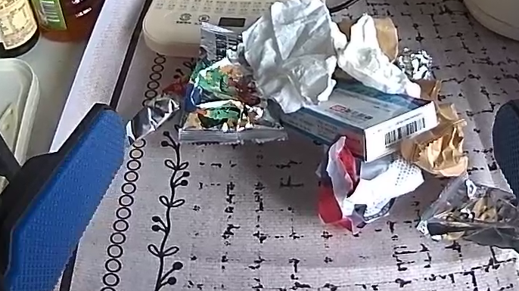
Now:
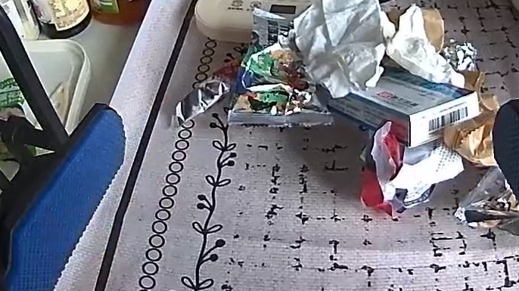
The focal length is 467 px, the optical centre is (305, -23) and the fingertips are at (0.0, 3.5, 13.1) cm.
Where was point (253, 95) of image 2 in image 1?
[203, 112]
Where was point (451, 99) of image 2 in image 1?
[406, 110]
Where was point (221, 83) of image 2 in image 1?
[170, 101]
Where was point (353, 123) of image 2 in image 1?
[307, 138]
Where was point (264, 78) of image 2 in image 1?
[213, 95]
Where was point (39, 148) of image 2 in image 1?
out of view
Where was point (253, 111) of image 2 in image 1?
[203, 128]
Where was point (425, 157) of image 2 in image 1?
[383, 171]
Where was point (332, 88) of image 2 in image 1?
[283, 102]
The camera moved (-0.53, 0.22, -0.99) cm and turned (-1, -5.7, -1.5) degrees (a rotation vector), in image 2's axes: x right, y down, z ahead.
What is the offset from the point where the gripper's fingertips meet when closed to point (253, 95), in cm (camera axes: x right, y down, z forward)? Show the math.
Same point in image 1: (203, 112)
Lens distortion: small
With the camera's turn undone = (203, 112) rotated by (1, 5.7, 1.5) degrees = (248, 99)
Parallax in x = 248 - 253 = -5 px, too small to triangulate
Estimated depth: about 33.6 cm
Right of the camera: about -3.8 cm
Down from the camera: about 8.8 cm
Offset = (right, down, depth) - fingertips = (-3.8, 8.8, 33.6) - (0.0, 3.5, 13.1) = (-3.8, 5.3, 20.5) cm
Between the fingers? no
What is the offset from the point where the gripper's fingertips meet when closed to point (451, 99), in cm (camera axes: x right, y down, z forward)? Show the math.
Same point in image 1: (406, 110)
Lens distortion: too large to triangulate
Estimated depth: about 29.1 cm
Right of the camera: about 9.7 cm
Down from the camera: about 8.1 cm
Offset = (right, down, depth) - fingertips = (9.7, 8.1, 29.1) - (0.0, 3.5, 13.1) = (9.7, 4.6, 16.0) cm
Between the fingers? no
